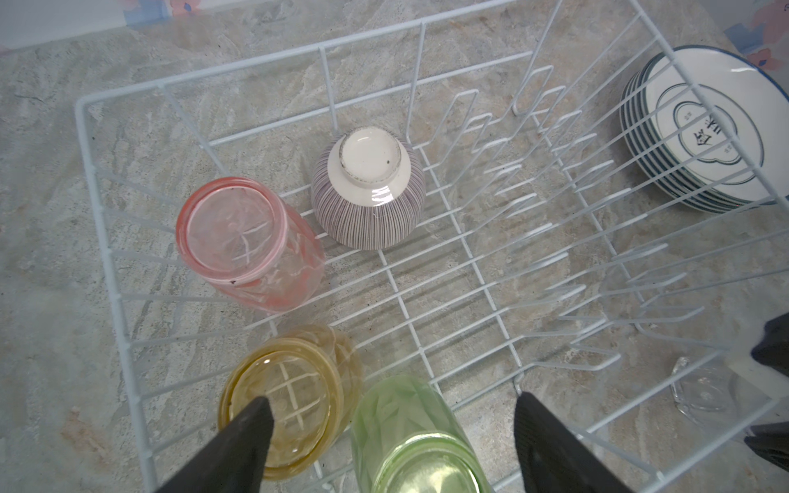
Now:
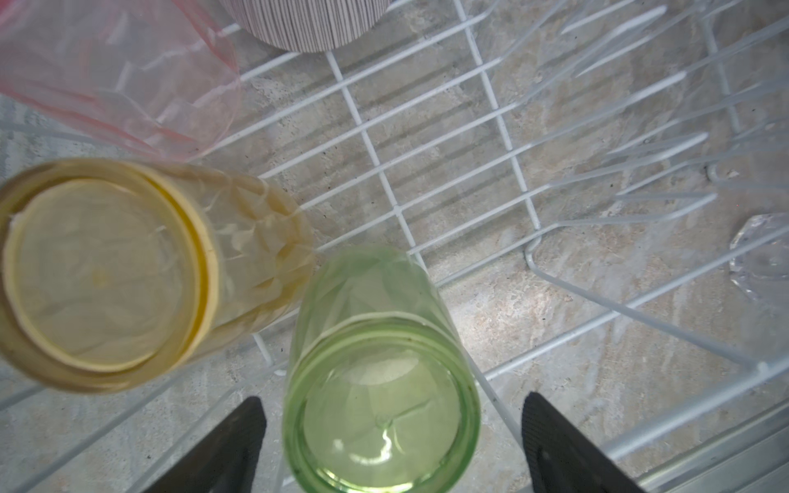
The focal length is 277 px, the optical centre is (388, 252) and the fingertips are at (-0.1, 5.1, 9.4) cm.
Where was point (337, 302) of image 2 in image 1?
[399, 424]
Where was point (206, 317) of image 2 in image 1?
[333, 431]
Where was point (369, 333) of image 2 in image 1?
[426, 448]
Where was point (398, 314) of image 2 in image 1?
[440, 434]
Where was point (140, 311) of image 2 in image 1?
[299, 428]
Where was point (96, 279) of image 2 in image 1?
[278, 408]
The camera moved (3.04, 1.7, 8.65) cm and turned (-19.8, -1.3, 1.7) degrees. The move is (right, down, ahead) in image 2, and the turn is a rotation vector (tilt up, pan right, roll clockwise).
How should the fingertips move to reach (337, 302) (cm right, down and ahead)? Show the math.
Match in image 1: (399, 424)
Lens distortion: small
Without the rotation = (399, 424) rotated by (19.8, 1.3, -1.7) degrees = (407, 311)
Disparity in x = 407 - 337 = 70 px
Pixels from centre = 407 - 388 = 19 px
Depth = (focal length * move right - pixels from centre * move ahead) / disparity = (277 * 3.04 - 19 * 8.65) / 70 = (842.08 - 164.35) / 70 = 677.73 / 70 = 9.7 cm
Right of the camera ≈ -1.8 cm
Down from the camera ≈ 1.6 cm
Offset = (right, down, depth) - fingertips = (-1.8, 1.6, 9.7) - (-0.1, 5.1, 9.4) = (-1.7, -3.5, 0.3) cm
Between the fingers? no
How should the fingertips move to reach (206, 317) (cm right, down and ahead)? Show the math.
Match in image 1: (333, 431)
Lens distortion: small
Without the rotation = (333, 431) rotated by (19.8, 1.3, -1.7) degrees = (350, 317)
Disparity in x = 350 - 206 = 144 px
Pixels from centre = 350 - 388 = -38 px
Depth = (focal length * move right - pixels from centre * move ahead) / disparity = (277 * 3.04 - (-38) * 8.65) / 144 = (842.08 - (-328.7)) / 144 = 1170.78 / 144 = 8.1 cm
Right of the camera = (x - centre x) * depth / focal length = (206 - 388) * 8.1 / 277 = -5.3 cm
Down from the camera = (y - centre y) * depth / focal length = (317 - 252) * 8.1 / 277 = 1.9 cm
Offset = (right, down, depth) - fingertips = (-5.3, 1.9, 8.1) - (-0.1, 5.1, 9.4) = (-5.2, -3.2, -1.3) cm
Between the fingers? no
